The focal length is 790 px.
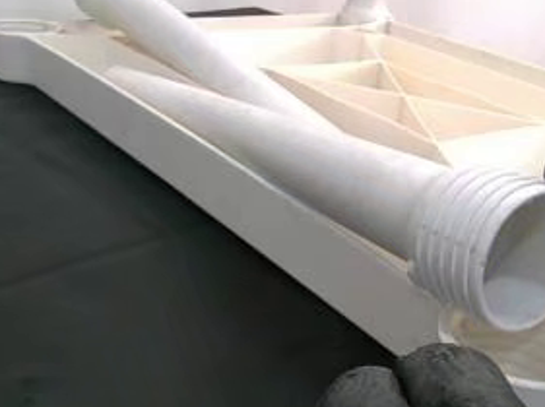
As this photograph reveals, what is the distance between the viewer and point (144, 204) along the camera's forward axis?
36.0 centimetres

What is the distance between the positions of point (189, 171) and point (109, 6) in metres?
0.19

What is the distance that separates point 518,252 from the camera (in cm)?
20.5

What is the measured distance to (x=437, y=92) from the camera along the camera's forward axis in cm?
51.6

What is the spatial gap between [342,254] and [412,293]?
33 millimetres

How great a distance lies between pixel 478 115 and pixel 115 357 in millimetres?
322

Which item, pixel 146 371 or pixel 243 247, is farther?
pixel 243 247

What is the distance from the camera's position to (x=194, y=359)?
10.19 inches

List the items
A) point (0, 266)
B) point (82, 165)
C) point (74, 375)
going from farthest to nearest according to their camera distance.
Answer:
point (82, 165) > point (0, 266) > point (74, 375)

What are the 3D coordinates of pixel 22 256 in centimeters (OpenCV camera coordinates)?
(-9.4, 2.1, 30.9)

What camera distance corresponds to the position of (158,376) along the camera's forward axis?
0.25 m

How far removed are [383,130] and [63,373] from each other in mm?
246

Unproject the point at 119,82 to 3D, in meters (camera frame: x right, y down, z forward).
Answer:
(-0.075, -0.059, 0.411)

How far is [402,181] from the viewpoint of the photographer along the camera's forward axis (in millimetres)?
253

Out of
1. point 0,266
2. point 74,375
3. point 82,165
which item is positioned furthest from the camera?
point 82,165

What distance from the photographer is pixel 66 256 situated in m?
0.31

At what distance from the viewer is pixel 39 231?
32.8cm

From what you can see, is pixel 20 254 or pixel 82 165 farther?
pixel 82 165

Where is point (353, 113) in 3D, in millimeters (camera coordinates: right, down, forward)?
(46, -50, 449)

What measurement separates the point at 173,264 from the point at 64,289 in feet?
0.14

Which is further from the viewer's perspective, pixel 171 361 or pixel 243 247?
pixel 243 247

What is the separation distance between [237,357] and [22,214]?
0.425ft

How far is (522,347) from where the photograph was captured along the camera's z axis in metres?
0.22
